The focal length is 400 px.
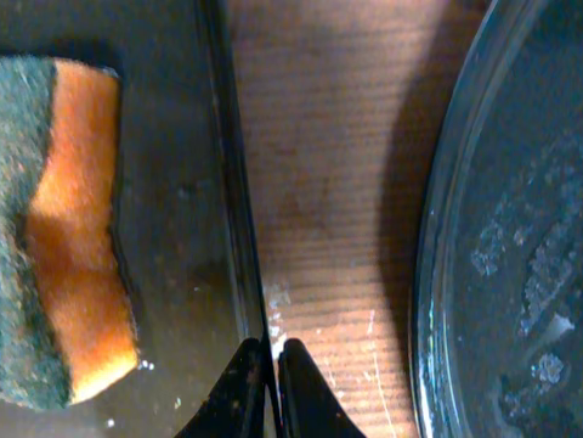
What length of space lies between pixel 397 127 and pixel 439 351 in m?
0.07

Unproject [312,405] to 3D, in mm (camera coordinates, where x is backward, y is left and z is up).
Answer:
(-63, -3, -30)

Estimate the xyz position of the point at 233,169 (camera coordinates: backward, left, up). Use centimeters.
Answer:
(-12.2, 1.8, 1.5)

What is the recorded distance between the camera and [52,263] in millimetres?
94

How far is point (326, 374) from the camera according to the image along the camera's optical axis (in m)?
0.13

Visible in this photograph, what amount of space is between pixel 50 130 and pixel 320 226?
81 millimetres

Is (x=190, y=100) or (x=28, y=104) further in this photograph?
(x=190, y=100)

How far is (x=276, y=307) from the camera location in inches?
5.13

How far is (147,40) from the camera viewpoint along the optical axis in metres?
0.12

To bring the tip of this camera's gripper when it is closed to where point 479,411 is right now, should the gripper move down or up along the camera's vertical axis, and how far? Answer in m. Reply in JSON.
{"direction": "down", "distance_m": 0.031}

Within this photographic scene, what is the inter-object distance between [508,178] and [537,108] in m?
0.02

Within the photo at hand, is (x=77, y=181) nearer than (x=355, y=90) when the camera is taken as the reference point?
Yes

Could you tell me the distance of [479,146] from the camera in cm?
12.6

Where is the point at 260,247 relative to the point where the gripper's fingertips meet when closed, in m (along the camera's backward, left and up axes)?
(-0.033, 0.005, 0.025)

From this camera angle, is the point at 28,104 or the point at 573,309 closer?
the point at 28,104

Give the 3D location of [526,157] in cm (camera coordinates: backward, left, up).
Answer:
(-13.0, -7.6, 2.0)

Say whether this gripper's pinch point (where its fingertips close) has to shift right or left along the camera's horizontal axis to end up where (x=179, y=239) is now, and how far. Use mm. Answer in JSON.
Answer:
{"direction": "left", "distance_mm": 29}

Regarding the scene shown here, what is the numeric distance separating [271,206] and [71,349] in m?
0.07

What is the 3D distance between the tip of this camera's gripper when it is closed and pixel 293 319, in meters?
0.04

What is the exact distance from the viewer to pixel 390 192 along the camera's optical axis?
0.13 meters

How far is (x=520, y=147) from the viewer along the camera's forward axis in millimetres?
130

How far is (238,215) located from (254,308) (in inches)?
1.18

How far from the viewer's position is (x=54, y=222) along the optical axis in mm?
95

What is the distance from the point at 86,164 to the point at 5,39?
52 millimetres

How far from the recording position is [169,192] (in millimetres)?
120
